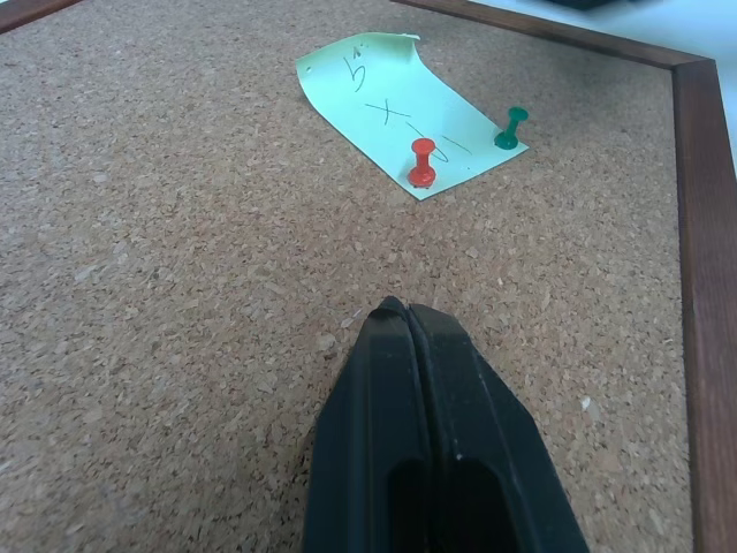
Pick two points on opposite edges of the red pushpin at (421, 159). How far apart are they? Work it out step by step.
Physical size ≈ 1.4 cm
Endpoints: (421, 138), (421, 187)
Size in pixels = 187 - 138 = 49 px
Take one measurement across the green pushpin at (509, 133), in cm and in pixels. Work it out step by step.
Physical size ≈ 1.4 cm
Endpoints: (502, 149), (523, 108)
Size in pixels = √((523 - 502)² + (149 - 108)²) = 46 px
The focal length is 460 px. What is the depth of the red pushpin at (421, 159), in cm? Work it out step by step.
Depth = focal length × physical size / size in pixels = 460 × 1.4 / 49 = 13.1 cm
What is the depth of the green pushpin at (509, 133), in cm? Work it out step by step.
Depth = focal length × physical size / size in pixels = 460 × 1.4 / 46 = 14.0 cm
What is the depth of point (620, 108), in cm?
18.2
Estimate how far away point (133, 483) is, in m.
0.082
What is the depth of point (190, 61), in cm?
17.7
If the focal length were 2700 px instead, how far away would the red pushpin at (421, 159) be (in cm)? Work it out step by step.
Depth = focal length × physical size / size in pixels = 2700 × 1.4 / 49 = 77.1 cm
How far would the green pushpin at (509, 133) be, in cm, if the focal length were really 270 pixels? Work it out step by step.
Depth = focal length × physical size / size in pixels = 270 × 1.4 / 46 = 8.2 cm
